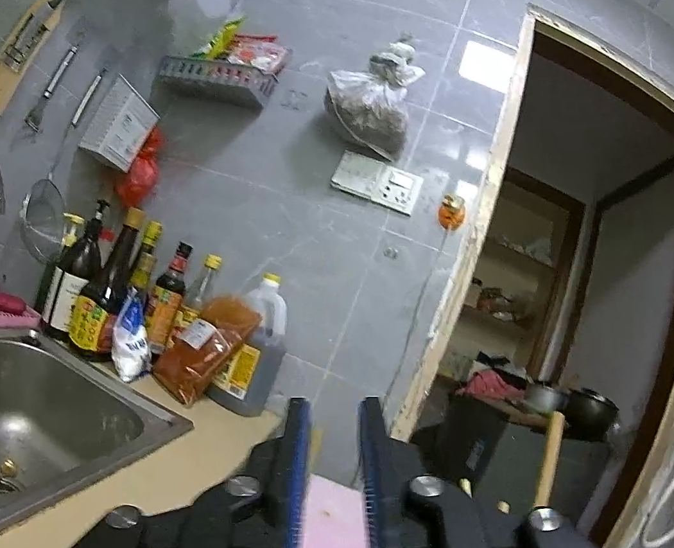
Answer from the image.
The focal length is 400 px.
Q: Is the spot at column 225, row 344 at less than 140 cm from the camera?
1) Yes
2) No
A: 1
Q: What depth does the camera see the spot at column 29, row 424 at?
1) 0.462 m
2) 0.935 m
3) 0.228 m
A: 1
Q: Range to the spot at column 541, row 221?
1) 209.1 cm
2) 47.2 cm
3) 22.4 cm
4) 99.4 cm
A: 1
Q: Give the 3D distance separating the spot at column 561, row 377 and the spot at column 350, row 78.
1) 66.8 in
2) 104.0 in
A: 1
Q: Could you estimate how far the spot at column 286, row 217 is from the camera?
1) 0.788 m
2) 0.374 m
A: 1
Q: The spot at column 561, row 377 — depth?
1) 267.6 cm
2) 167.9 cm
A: 2
